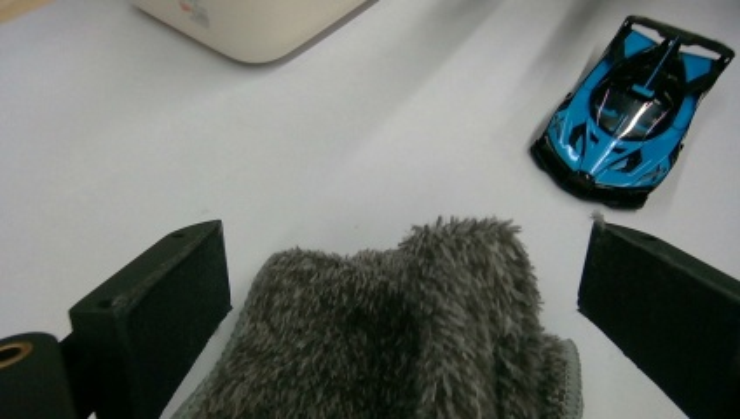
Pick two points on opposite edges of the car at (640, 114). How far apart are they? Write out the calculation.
Real size ≈ 6.5 cm
Edge pixels: (586, 77), (681, 142)
Apparent size = √((681 − 586)² + (142 − 77)²) = 115 px
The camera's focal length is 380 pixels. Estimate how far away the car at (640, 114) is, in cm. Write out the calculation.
Distance = focal length × real size ÷ apparent size = 380 × 6.5 ÷ 115 = 21.5 cm
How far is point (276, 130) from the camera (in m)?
0.238
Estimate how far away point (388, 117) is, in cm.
24.6
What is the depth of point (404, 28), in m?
0.302
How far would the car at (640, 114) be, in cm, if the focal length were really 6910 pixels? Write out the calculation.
Distance = focal length × real size ÷ apparent size = 6910 × 6.5 ÷ 115 = 390.6 cm
